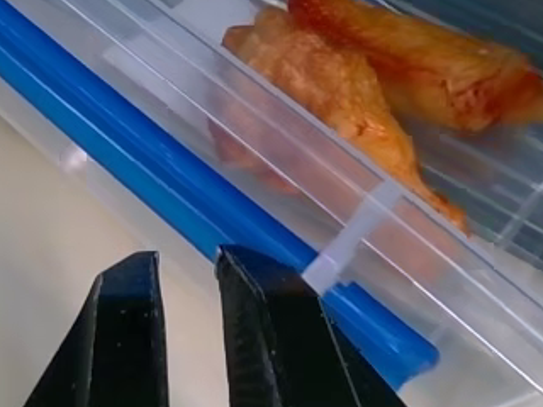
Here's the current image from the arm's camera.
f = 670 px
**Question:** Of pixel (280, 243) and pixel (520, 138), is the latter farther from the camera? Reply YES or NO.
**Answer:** YES

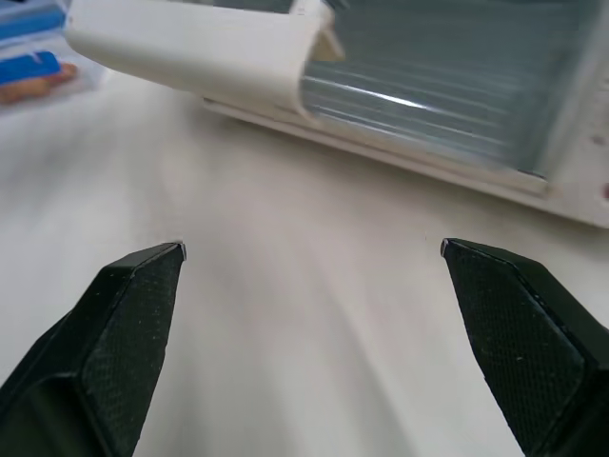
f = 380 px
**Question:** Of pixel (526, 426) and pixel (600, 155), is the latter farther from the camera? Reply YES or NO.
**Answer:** YES

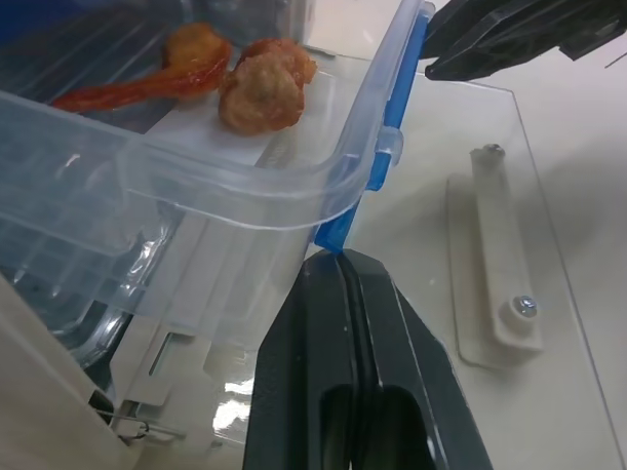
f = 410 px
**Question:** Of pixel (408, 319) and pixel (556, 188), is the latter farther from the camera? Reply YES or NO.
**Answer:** YES

